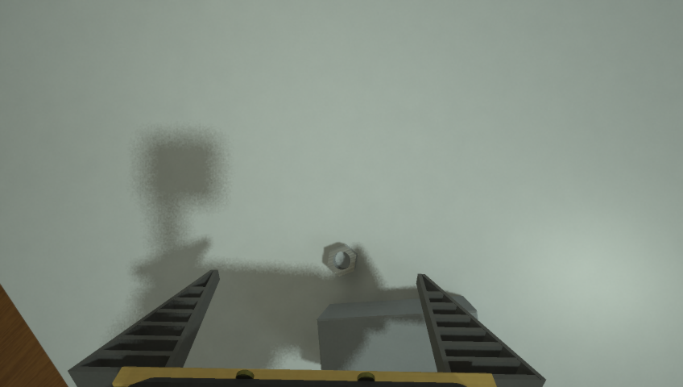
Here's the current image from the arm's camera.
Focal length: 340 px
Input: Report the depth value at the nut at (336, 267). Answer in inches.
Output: Close to 7.9 inches.
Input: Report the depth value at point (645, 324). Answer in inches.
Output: Close to 7.1 inches.
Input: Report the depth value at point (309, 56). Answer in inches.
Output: Close to 8.8 inches.
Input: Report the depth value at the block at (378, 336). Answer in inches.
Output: Close to 6.6 inches.
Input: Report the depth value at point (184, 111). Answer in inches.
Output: Close to 9.3 inches.
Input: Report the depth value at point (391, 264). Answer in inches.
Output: Close to 8.0 inches.
